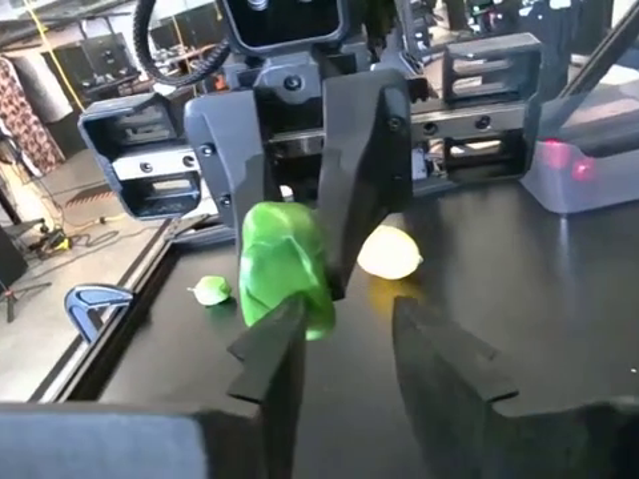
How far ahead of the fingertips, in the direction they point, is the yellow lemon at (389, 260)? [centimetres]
About 28.7 cm along the axis.
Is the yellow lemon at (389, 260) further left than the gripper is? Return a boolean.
False
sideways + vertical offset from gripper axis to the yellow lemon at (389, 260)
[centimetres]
Go 6.0 cm to the right and 10.1 cm down.
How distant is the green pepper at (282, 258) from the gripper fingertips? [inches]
approx 0.9 in
